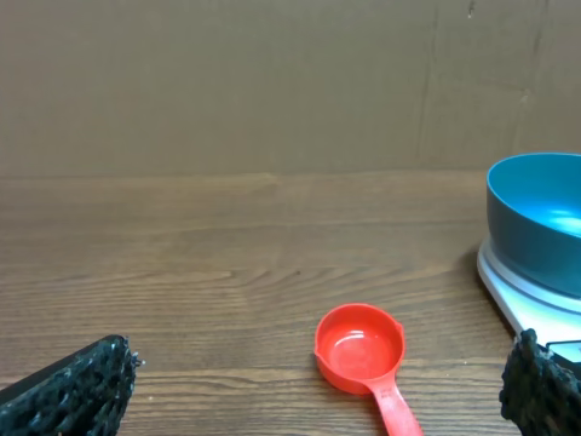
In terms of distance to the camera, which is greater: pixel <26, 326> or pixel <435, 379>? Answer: Pixel <26, 326>
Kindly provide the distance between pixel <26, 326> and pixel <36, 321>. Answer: About 0.8 cm
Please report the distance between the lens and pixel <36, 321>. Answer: About 36.0 cm
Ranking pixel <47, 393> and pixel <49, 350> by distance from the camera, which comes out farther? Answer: Pixel <49, 350>
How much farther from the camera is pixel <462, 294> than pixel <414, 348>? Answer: About 4.8 cm
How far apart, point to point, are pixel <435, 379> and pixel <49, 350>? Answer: About 30.2 cm
